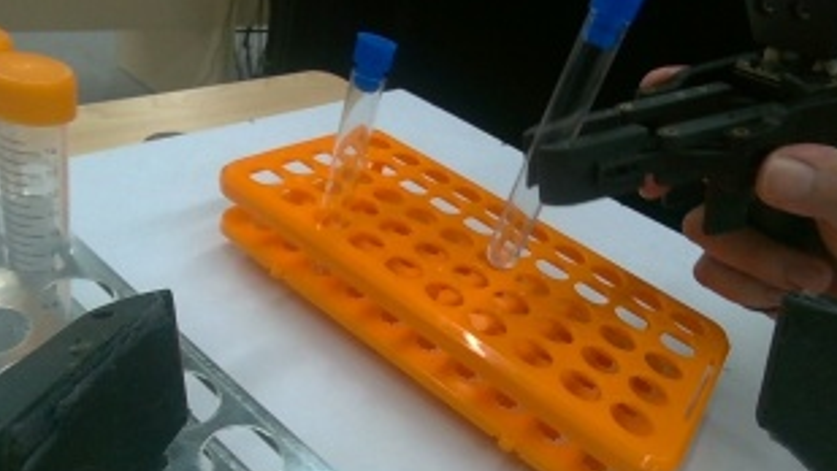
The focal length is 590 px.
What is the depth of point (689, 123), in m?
0.216
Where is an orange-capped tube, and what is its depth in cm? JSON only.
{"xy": [28, 85], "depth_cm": 13.7}
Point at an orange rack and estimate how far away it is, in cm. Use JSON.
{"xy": [559, 350], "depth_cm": 24.3}
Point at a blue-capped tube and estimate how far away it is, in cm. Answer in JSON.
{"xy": [375, 50], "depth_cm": 23.6}
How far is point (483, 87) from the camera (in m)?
1.200
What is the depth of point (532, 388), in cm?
22.6
